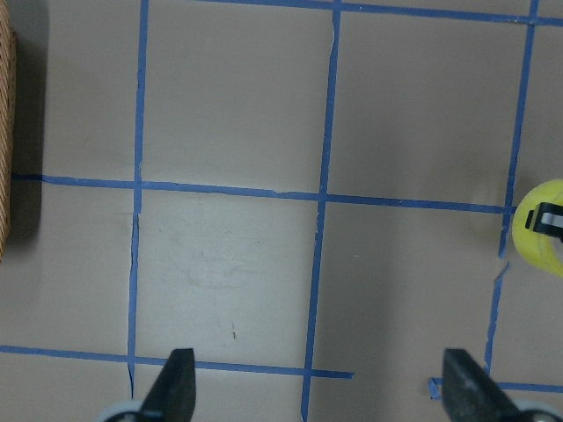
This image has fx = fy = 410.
<question>From the camera, how far is pixel column 417, row 219?</question>
<answer>52.3 cm</answer>
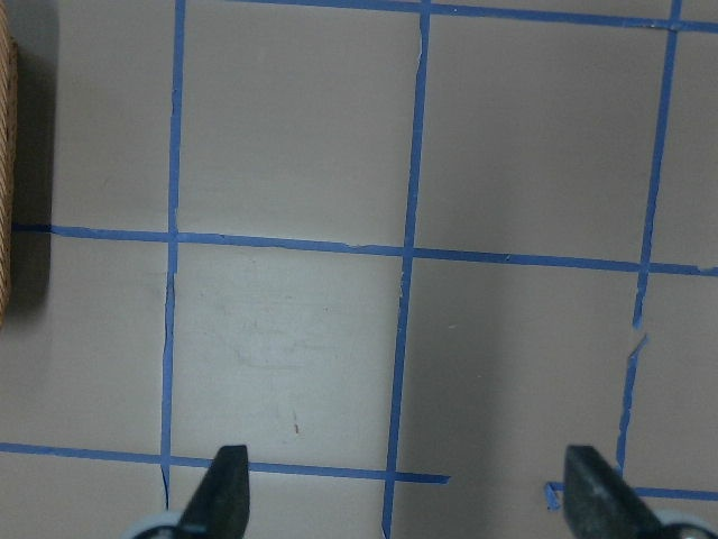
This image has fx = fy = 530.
<question>From the camera, how far is pixel column 318, row 69?</question>
<answer>49.3 cm</answer>
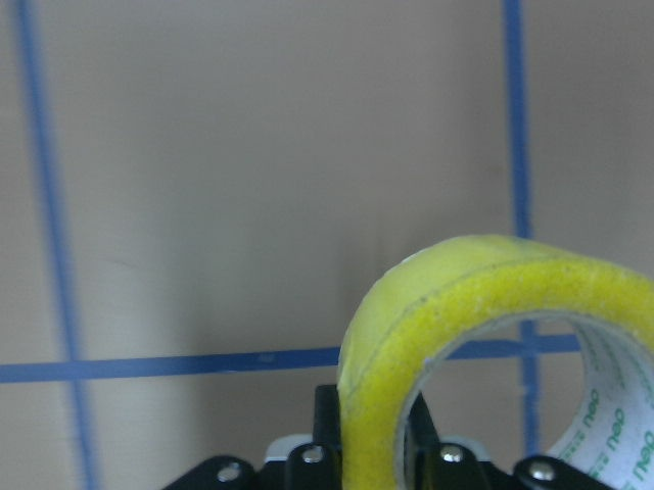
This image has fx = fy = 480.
<question>From the camera, how far is pixel column 408, row 425?</question>
<answer>13.9 cm</answer>
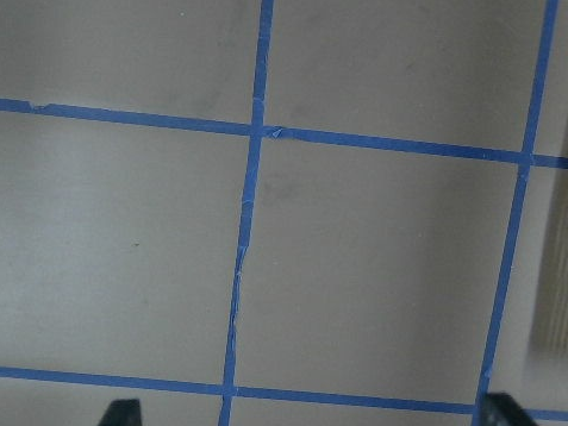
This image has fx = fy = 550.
<question>From the camera, how far is pixel column 156, row 124?</question>
<answer>46.2 cm</answer>
